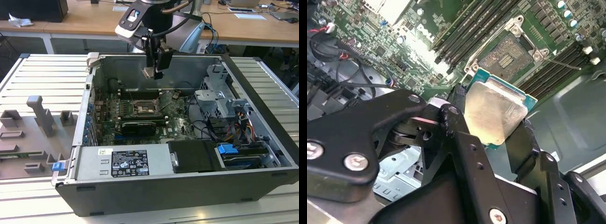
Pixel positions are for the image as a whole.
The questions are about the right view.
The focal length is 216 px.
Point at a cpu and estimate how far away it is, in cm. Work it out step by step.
Location: (493, 111)
Edge pixels: (466, 95), (517, 125)
Apparent size = sqrt((517 - 466)^2 + (125 - 95)^2) = 59 px
True size: about 4.1 cm
Depth = focal length * true size / apparent size = 216 * 4.1 / 59 = 15.0 cm
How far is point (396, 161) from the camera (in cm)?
29.9
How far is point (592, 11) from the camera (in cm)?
25.9
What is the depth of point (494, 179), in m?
0.076
